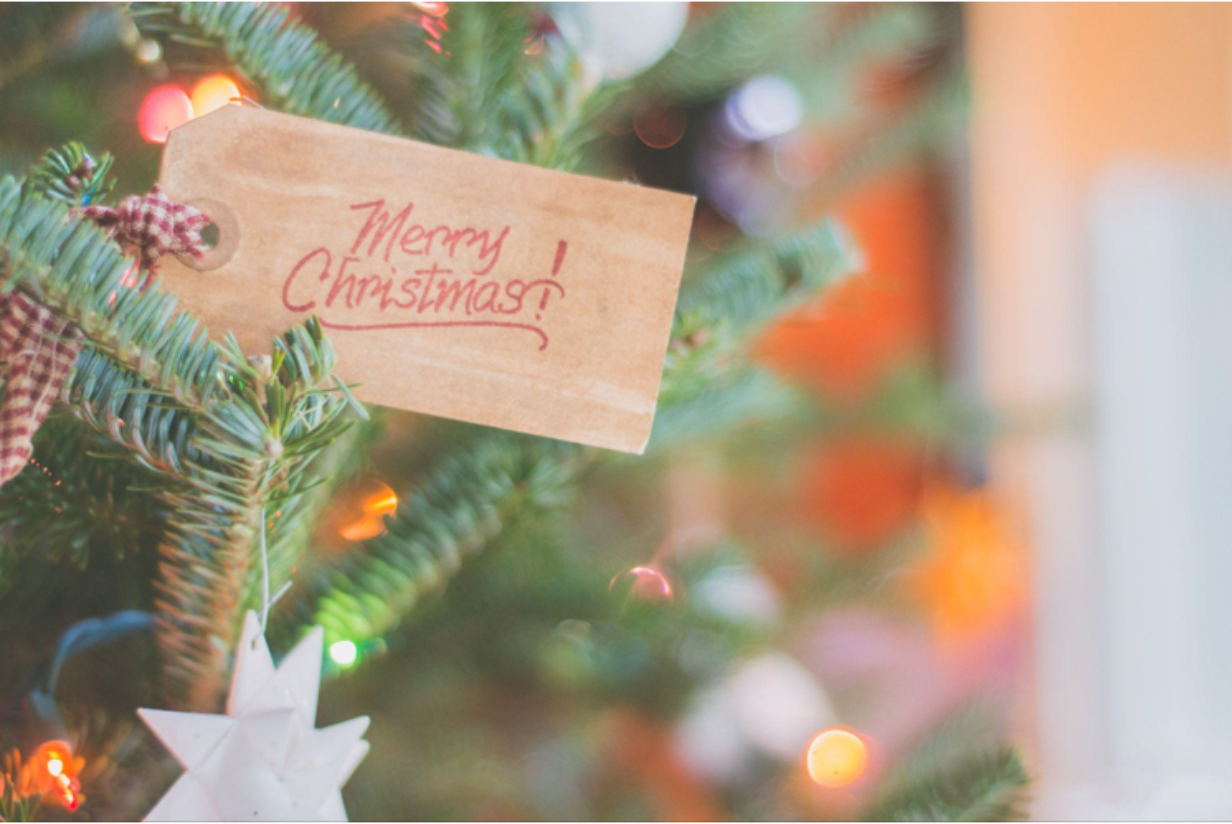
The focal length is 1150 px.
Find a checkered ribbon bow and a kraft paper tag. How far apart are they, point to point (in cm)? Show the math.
Checkered ribbon bow: pixel (152, 227), depth: about 24.3 cm
Kraft paper tag: pixel (438, 269), depth: about 25.7 cm
Difference across the image: about 5.8 cm
Depth difference = 25.7 - 24.3 = 1.4 cm
Straight-line distance = sqrt(difference across the image^2 + depth difference^2) = sqrt(5.8^2 + 1.4^2) = 6.0 cm
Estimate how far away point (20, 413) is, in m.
0.224
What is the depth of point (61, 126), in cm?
36.6
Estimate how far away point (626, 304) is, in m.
0.260
